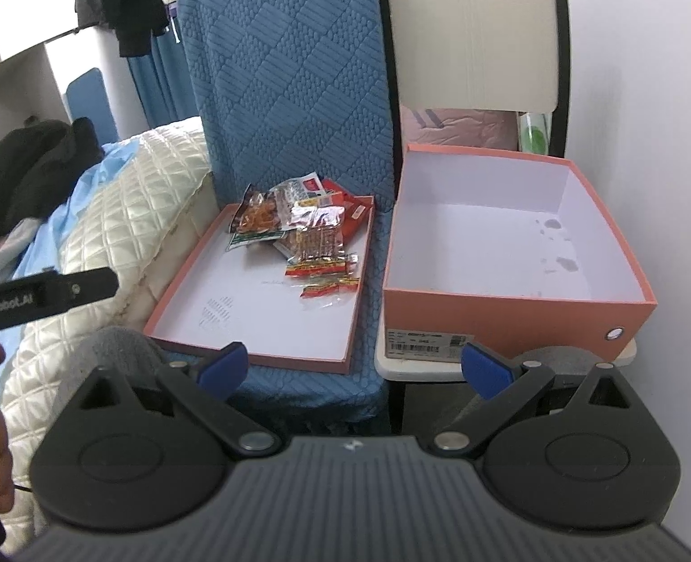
camera range gap the white chair located at (476, 46) over the deep orange shoebox located at (506, 306) (cm) = 16.2
camera range to the cream quilted pillow located at (125, 225) (cm) = 42.0
the shallow orange box lid located at (201, 283) observed depth (cm) = 47.8
greater camera distance (the point at (109, 234), the point at (496, 481)) = point at (109, 234)
measured depth of the point at (478, 276) (cm) = 43.9
